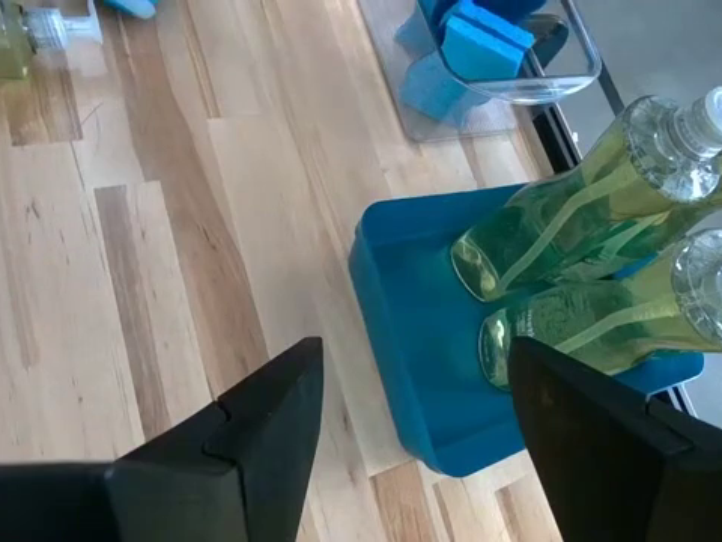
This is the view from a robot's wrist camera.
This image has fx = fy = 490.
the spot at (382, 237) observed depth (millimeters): 386
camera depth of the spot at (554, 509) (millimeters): 85
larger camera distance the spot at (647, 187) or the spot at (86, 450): spot at (86, 450)
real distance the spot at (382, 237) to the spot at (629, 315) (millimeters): 187
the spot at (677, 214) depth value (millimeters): 252
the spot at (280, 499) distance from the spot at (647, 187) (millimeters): 242
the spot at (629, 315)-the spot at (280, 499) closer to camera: spot at (280, 499)
